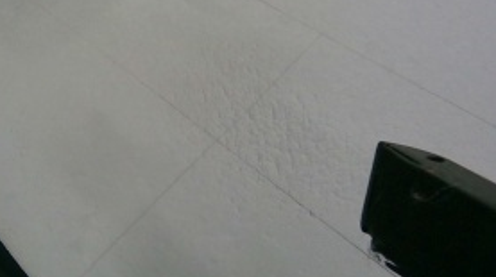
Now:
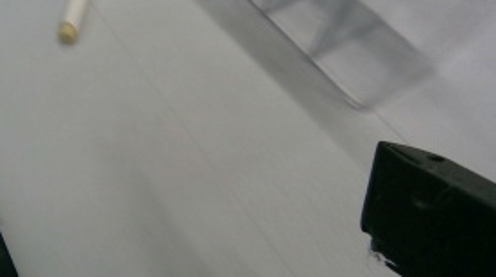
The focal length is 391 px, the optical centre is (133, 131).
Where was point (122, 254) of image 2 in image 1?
[0, 97]
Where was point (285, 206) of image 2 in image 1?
[122, 34]
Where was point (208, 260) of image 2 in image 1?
[67, 82]
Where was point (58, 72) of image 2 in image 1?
out of view
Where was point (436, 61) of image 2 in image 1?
out of view
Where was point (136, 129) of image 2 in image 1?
[2, 15]
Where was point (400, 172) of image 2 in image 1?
on the gripper
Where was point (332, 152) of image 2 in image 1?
out of view
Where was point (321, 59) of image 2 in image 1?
out of view
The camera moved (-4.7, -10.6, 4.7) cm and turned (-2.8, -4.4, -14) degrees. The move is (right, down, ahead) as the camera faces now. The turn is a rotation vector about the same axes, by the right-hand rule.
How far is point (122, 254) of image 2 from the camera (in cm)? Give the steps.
In image 1: (0, 97)
Lens distortion: small
Without the rotation = (0, 97) rotated by (2.8, 4.4, 14) degrees = (46, 52)
Disparity in y = 52 - 254 = -202 px
Pixels from centre = 52 - 131 = -79 px
Depth = (focal length * move down - pixels from centre * move ahead) / disparity = (391 * (-10.6) - (-79) * 4.7) / (-202) = (-4144.6 - (-371.3)) / (-202) = -3773.3 / (-202) = 18.7 cm
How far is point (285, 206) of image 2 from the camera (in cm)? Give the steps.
In image 1: (122, 34)
Lens distortion: small
Without the rotation = (122, 34) rotated by (2.8, 4.4, 14) degrees = (178, 17)
Disparity in y = 17 - 206 = -189 px
Pixels from centre = 17 - 131 = -114 px
Depth = (focal length * move down - pixels from centre * move ahead) / disparity = (391 * (-10.6) - (-114) * 4.7) / (-189) = (-4144.6 - (-535.8)) / (-189) = -3608.8 / (-189) = 19.1 cm
